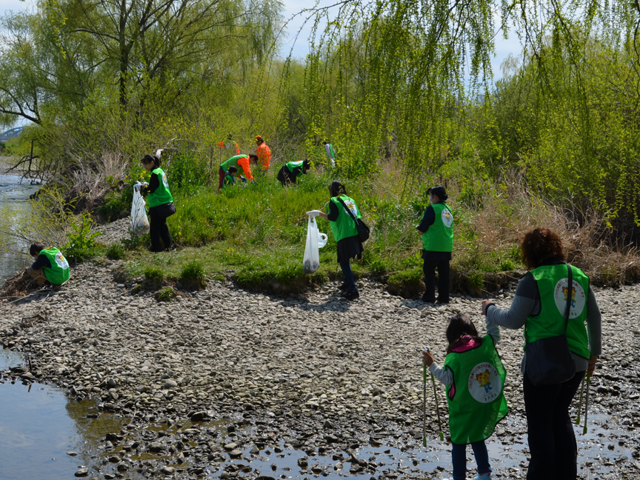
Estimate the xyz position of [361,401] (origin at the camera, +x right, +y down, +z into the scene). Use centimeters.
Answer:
(43, 168, 666)

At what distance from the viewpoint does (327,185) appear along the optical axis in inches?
645

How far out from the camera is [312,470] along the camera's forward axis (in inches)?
208

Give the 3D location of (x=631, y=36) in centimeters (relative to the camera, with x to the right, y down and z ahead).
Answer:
(228, -149, 468)

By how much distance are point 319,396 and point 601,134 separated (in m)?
7.64

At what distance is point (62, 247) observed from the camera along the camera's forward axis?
1234 cm

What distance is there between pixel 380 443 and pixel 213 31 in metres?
20.9

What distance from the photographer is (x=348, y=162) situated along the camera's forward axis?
51.1 feet

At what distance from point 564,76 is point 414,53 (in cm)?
115

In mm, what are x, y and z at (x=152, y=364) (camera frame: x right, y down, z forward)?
(-2049, 1513, 7681)

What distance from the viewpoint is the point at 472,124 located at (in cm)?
637

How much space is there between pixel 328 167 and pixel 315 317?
9467mm

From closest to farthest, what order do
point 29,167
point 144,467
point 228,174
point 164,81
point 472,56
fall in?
point 472,56 → point 144,467 → point 228,174 → point 164,81 → point 29,167

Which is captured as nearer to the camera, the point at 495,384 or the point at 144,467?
the point at 495,384

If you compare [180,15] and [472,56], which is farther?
[180,15]

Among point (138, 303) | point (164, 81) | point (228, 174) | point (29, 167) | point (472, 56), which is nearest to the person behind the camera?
point (472, 56)

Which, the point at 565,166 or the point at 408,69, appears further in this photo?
the point at 565,166

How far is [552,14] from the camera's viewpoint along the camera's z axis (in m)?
4.51

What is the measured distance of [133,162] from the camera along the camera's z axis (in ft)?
62.0

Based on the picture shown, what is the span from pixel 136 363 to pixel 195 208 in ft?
21.8

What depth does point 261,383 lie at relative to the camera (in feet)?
23.4

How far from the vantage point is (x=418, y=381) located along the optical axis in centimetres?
724

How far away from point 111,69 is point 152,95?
3248 mm
